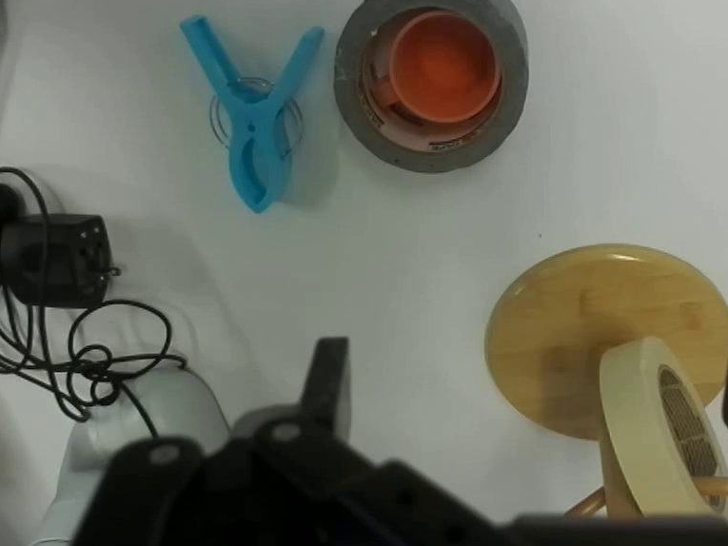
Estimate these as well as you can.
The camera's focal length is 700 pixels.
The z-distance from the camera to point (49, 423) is 646 mm.
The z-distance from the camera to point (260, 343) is 546 mm.
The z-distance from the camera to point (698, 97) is 380 mm.
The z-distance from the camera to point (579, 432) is 511 mm.
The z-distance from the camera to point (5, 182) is 510 mm.
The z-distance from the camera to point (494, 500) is 586 mm.
